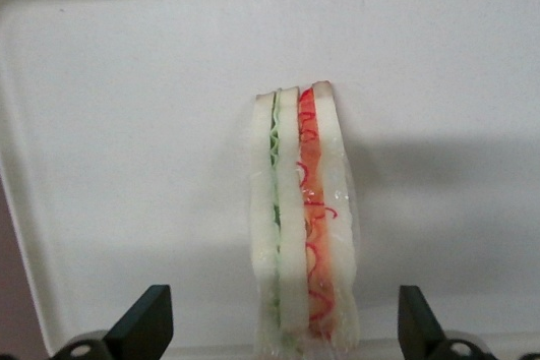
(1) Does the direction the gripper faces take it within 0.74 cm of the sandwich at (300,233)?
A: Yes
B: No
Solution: B: No
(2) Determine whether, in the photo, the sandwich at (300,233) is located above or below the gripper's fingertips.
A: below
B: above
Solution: B: above
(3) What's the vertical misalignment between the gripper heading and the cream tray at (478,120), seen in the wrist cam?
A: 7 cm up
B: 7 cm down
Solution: A: 7 cm up
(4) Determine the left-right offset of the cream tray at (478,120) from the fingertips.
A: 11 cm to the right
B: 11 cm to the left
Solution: A: 11 cm to the right
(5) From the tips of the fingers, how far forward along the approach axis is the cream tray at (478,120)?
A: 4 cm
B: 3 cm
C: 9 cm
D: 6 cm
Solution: C: 9 cm
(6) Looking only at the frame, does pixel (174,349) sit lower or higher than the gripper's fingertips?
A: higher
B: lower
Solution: B: lower
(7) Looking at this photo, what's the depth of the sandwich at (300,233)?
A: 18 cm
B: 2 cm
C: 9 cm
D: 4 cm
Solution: A: 18 cm
